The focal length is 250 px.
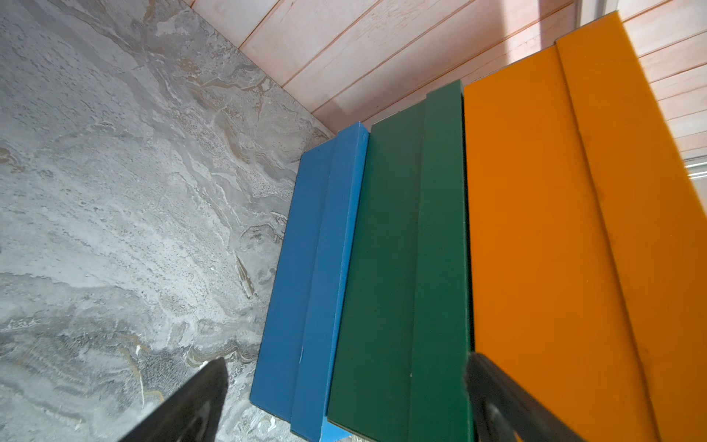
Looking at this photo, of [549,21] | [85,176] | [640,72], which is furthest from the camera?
[549,21]

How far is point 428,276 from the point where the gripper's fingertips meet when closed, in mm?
131

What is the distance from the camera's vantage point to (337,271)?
265 mm

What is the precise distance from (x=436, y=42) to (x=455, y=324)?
1.149 ft

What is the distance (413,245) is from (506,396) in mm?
162

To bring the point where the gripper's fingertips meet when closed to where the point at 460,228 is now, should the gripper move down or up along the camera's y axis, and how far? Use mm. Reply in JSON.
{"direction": "up", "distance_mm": 48}

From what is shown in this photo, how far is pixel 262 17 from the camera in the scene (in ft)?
1.033

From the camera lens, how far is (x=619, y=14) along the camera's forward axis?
194mm

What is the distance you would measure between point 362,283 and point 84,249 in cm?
23.8

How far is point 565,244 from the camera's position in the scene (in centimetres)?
16.5

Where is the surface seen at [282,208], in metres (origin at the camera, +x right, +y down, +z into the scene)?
(-0.093, -0.023, 0.359)

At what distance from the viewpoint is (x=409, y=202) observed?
0.831ft

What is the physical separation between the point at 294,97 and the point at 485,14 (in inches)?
11.61

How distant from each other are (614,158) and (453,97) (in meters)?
0.148

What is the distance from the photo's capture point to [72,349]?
188 mm

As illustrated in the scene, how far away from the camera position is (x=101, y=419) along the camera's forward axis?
195 mm

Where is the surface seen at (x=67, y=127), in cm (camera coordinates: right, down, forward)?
(-23.0, -7.6, 20.3)

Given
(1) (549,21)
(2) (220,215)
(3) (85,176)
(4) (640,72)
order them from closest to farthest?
(4) (640,72) → (3) (85,176) → (2) (220,215) → (1) (549,21)

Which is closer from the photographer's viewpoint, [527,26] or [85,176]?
[85,176]

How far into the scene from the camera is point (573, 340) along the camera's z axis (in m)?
0.146

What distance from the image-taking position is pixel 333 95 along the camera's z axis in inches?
16.74

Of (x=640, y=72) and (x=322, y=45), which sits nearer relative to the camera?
(x=640, y=72)

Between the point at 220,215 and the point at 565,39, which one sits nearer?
the point at 565,39

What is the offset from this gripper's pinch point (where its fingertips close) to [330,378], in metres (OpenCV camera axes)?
(-0.016, 0.082, 0.135)

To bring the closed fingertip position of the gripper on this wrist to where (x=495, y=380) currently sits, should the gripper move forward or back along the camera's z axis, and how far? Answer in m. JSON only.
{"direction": "back", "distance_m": 0.017}

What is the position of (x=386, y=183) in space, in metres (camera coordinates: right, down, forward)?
(0.045, -0.046, 0.284)

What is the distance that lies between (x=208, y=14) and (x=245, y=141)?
0.495 ft
